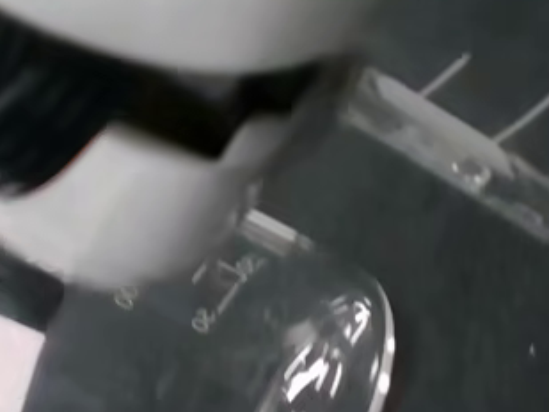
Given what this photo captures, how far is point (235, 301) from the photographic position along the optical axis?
7.96 inches

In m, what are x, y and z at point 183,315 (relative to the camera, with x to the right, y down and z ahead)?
(-0.016, 0.020, 0.197)

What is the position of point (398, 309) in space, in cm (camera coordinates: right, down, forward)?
(2.3, 1.9, 19.8)

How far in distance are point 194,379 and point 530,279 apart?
2.64 inches

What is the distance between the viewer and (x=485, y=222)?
183 millimetres

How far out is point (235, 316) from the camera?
0.662ft

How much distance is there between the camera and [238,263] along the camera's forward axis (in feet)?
0.666

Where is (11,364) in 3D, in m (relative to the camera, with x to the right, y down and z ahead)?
(-0.043, 0.026, 0.177)

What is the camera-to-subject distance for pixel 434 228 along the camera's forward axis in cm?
20.0

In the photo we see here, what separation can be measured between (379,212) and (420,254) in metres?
0.030

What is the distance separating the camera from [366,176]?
247 mm

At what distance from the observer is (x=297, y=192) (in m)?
0.288

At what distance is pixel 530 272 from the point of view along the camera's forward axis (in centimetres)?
16.2

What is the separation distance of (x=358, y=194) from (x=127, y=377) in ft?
0.260

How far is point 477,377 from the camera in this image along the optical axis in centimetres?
16.2

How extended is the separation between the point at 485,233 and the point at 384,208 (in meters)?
0.048
